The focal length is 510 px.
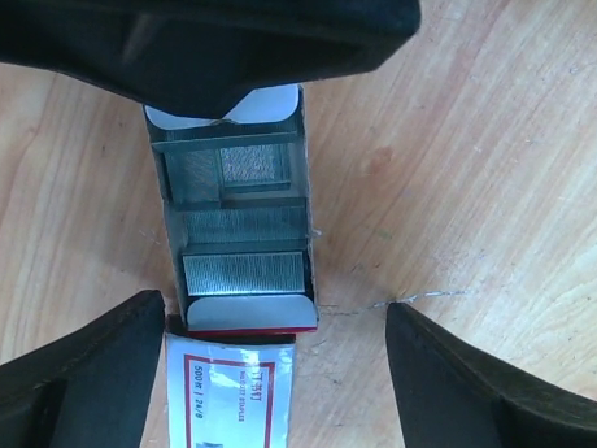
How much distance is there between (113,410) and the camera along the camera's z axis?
0.104 metres

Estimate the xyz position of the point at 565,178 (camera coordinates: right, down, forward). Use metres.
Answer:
(0.071, -0.012, 0.137)

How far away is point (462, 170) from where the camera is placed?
0.451 ft

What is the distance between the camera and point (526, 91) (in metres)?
0.130

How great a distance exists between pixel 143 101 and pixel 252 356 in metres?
0.078

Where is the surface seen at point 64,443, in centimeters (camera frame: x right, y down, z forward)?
(-3.9, 3.6, 8.0)

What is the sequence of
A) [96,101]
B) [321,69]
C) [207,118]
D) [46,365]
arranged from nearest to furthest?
[321,69] → [46,365] → [207,118] → [96,101]

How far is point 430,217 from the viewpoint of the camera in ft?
0.467

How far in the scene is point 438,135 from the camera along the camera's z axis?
13.5 centimetres

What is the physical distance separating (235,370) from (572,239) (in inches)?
4.00

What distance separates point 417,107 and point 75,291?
0.114 metres

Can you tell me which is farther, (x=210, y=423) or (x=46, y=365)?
(x=210, y=423)

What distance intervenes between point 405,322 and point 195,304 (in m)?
0.059

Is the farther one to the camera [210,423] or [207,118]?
[210,423]

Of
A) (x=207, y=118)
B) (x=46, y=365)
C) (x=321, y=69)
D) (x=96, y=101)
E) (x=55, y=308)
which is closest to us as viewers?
(x=321, y=69)

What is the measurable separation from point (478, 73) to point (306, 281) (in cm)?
6.9

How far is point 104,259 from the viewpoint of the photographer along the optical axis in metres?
0.150

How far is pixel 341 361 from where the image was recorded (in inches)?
6.29

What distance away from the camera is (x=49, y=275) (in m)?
0.153

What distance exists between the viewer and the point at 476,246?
145 mm

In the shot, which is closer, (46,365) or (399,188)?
(46,365)

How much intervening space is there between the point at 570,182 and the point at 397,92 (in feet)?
0.172

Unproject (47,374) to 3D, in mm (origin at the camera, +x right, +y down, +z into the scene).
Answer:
(-42, 25, 82)
